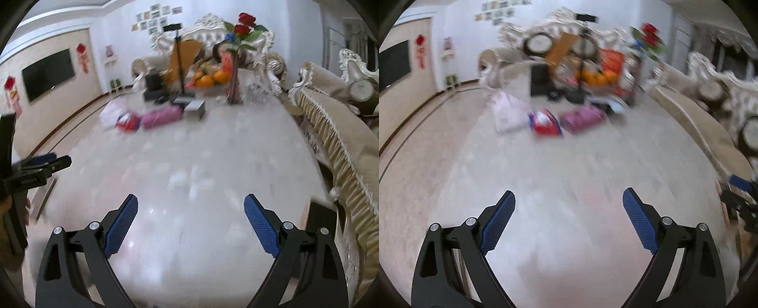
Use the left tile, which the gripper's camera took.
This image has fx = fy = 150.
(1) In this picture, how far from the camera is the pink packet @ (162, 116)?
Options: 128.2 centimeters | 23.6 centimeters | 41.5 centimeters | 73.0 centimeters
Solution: 41.5 centimeters
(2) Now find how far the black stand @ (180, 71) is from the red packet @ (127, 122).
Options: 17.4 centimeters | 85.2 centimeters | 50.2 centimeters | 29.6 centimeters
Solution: 29.6 centimeters
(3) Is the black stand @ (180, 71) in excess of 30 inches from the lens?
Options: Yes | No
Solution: No
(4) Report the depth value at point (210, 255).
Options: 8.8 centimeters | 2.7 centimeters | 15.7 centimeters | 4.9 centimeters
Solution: 15.7 centimeters
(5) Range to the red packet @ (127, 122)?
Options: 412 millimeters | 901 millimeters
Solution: 412 millimeters
